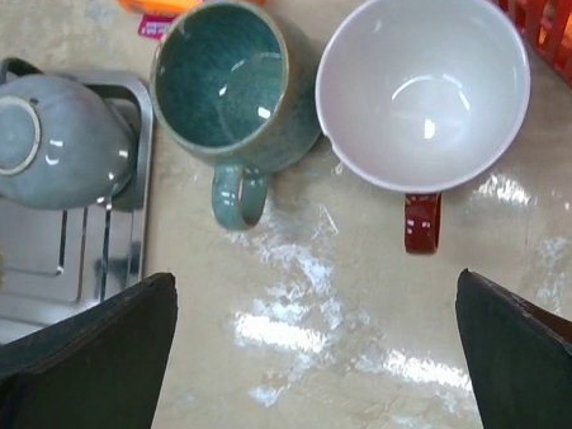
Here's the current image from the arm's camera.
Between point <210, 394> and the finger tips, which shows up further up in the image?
The finger tips.
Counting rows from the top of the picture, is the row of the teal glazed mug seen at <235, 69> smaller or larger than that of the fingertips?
Smaller.
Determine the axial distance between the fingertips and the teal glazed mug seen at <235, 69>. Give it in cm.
Roughly 23.8 cm.
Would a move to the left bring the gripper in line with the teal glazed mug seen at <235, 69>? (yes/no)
Yes.
